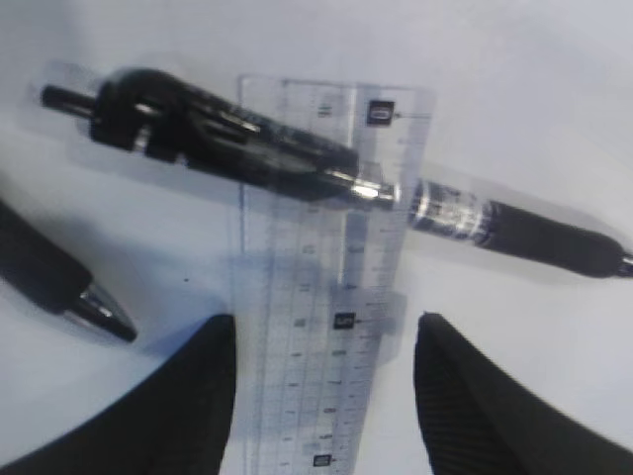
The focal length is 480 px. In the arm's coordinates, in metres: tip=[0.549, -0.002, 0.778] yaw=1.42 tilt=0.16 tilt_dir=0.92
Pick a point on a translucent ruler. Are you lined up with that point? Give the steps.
Translucent ruler: pixel (327, 297)
Going straight down, the gripper lands at: (325, 344)
Gap right in the picture ≈ 0.001 m
Gap up in the picture ≈ 0.014 m
Picture right, in the arm's axes = (cos(yaw), sin(yaw)) = (cos(1.42), sin(1.42)) = (0.150, 0.989)
Picture up, in the arm's axes = (-sin(yaw), cos(yaw)) = (-0.989, 0.150)
Move = gap right × picture right + gap up × picture up = 0.001 × (0.150, 0.989) + 0.014 × (-0.989, 0.150) = (-0.014, 0.003) m
Target = tip + move = (0.549, -0.002) + (-0.014, 0.003) = (0.535, 0.001) m
Length of the move = √((-0.014)² + 0.003²) = 0.014 m
Lined up (within 0.02 m)? 0.014 < 0.02, so yes
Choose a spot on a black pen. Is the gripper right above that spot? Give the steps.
Black pen: pixel (247, 139)
Going straight down, the gripper lands at: (325, 344)
Gap right in the picture ≈ -0.016 m
Gap up in the picture ≈ 0.055 m
Picture right, in the arm's axes = (cos(yaw), sin(yaw)) = (cos(1.42), sin(1.42)) = (0.150, 0.989)
Picture up, in the arm's axes = (-sin(yaw), cos(yaw)) = (-0.989, 0.150)
Move = gap right × picture right + gap up × picture up = -0.016 × (0.150, 0.989) + 0.055 × (-0.989, 0.150) = (-0.057, -0.008) m
Target = tip + move = (0.549, -0.002) + (-0.057, -0.008) = (0.492, -0.010) m
Length of the move = √((-0.057)² + (-0.008)²) = 0.058 m
Lined up (within 0.02 m)? 0.058 ≥ 0.02, so no
